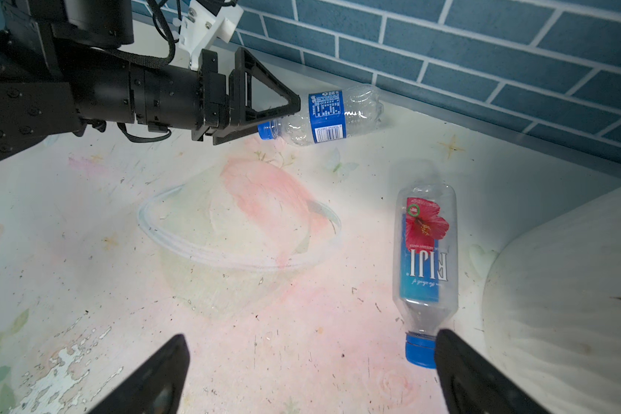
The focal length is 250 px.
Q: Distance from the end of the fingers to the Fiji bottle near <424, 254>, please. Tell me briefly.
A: 0.182 m from the fingertips.
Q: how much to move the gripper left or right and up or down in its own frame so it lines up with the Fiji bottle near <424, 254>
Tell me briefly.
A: You'd move 0.112 m to the right and 0.061 m down.
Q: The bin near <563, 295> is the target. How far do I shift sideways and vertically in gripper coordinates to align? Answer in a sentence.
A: Move the gripper 0.172 m to the right and 0.040 m down.
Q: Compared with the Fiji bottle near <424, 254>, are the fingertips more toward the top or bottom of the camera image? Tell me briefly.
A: The fingertips are closer to the bottom edge than the Fiji bottle near <424, 254>.
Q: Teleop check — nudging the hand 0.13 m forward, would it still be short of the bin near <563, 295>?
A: no
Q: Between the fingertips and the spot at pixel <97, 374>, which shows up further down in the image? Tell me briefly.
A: In the image, the spot at pixel <97, 374> appears further down.
